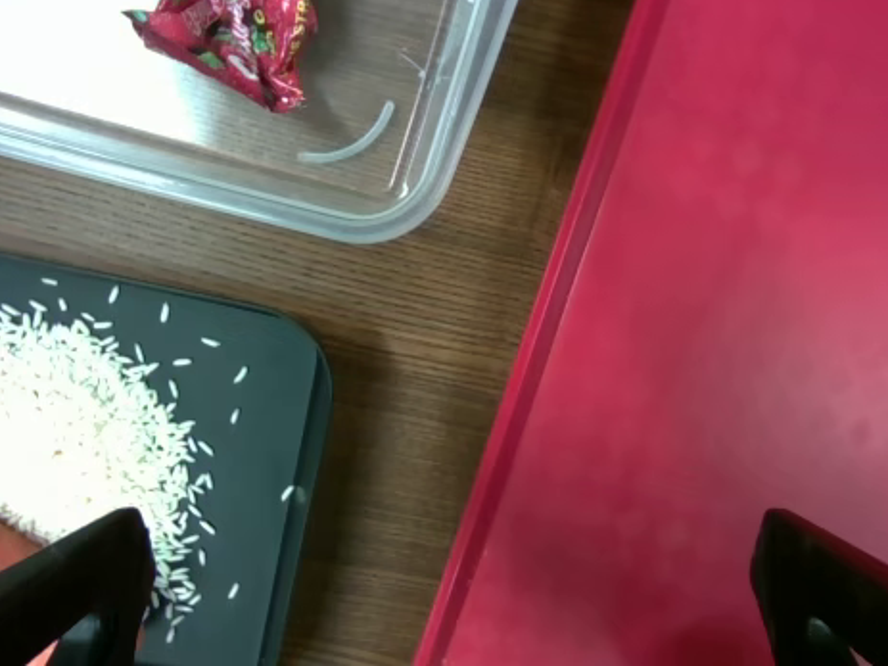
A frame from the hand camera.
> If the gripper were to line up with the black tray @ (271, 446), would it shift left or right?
Left
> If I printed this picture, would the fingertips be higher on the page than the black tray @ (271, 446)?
No
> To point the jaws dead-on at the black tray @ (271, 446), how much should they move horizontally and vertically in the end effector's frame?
Left: 69 mm, down: 72 mm
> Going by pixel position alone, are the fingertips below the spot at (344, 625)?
No
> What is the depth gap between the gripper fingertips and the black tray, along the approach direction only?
About 118 mm
